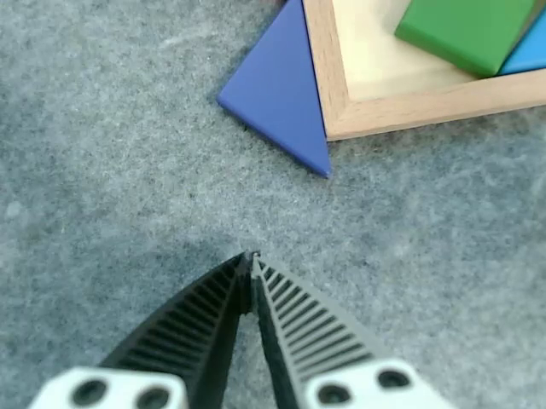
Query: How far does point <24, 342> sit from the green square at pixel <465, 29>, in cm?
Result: 18.4
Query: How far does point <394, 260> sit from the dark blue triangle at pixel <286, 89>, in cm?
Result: 6.7
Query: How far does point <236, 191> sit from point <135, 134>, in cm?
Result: 4.3
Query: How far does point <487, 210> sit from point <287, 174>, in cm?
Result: 6.7
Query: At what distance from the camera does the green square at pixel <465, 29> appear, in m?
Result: 0.124
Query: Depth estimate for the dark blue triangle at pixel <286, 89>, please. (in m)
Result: 0.128
